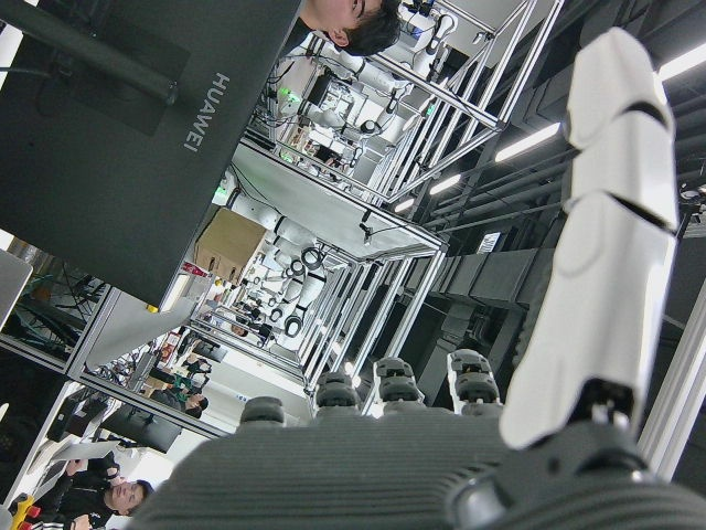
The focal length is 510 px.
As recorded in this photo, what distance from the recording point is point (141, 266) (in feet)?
2.27

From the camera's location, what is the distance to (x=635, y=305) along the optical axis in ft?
0.24

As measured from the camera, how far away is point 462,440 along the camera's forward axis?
0.09 m

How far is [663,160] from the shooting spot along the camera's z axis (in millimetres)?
86

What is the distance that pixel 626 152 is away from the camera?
8.5 cm

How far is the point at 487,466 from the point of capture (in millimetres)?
84

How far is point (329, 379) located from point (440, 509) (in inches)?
4.86

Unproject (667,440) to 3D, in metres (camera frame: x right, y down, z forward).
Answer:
(0.323, 0.176, 0.525)

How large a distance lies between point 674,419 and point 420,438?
551mm

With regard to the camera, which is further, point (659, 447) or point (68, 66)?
point (68, 66)

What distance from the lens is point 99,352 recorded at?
7.229 feet

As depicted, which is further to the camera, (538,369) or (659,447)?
(659,447)

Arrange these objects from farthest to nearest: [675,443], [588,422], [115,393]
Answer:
[115,393] → [675,443] → [588,422]

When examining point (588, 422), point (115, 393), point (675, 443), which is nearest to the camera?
point (588, 422)

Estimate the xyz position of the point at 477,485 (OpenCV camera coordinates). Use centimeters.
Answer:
(1.8, 3.2, 7.7)

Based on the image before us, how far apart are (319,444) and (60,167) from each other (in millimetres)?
729

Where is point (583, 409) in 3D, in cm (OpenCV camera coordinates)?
(3.2, 2.0, 7.2)

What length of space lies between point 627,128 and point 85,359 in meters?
2.28

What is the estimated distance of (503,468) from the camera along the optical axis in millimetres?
75

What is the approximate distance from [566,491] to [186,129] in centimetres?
68.6

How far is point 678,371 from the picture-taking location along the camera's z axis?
543 mm

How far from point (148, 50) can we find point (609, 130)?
2.313ft

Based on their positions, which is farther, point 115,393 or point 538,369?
point 115,393
